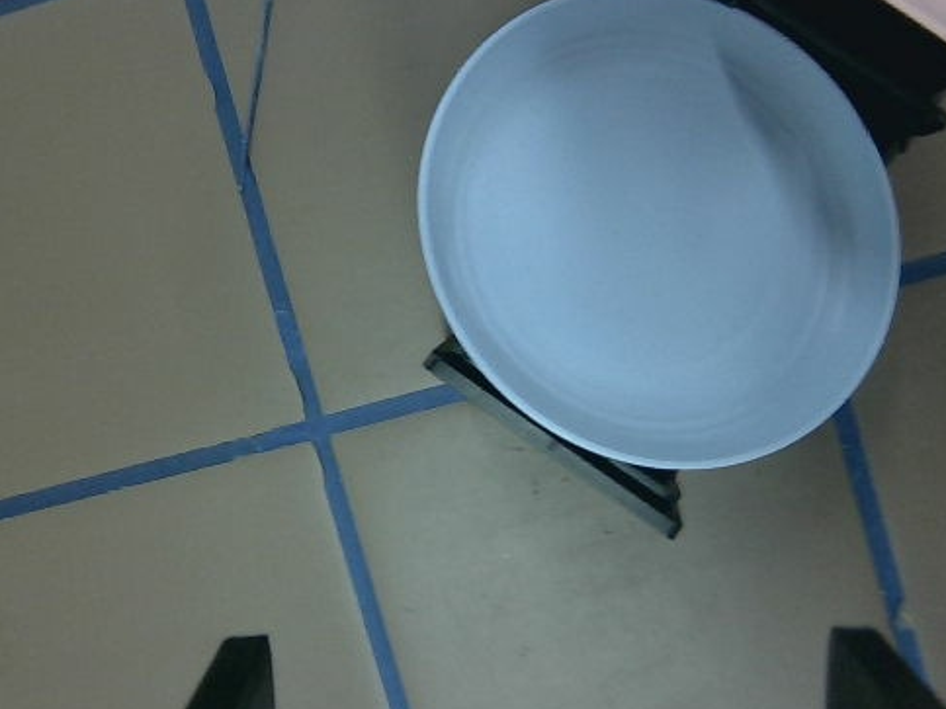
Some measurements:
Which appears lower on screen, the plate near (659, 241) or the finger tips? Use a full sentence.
In the photo, the finger tips appear lower than the plate near (659, 241).
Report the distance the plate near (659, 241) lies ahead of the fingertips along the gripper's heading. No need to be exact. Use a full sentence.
The gripper's remaining advance to be level with the plate near (659, 241) is 26cm.
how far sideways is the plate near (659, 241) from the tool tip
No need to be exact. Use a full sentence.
To line the gripper up with the plate near (659, 241), it needs to move 7cm right.
